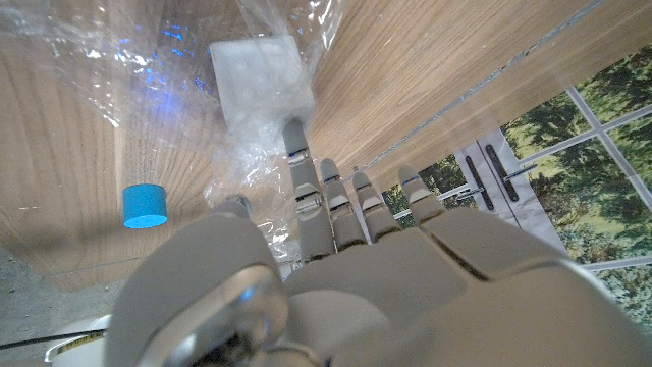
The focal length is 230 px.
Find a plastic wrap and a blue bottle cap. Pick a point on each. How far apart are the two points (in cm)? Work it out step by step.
Plastic wrap: pixel (123, 50), depth ≈ 12.8 cm
Blue bottle cap: pixel (144, 197), depth ≈ 24.9 cm
Gap in the image plane ≈ 11.6 cm
Depth gap = 24.9 - 12.8 = 12.1 cm
Total distance = √(gap in the image plane² + depth gap²) = √(11.6² + 12.1²) = 16.8 cm
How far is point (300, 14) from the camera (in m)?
0.142
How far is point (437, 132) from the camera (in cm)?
39.5
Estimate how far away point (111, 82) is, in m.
0.141
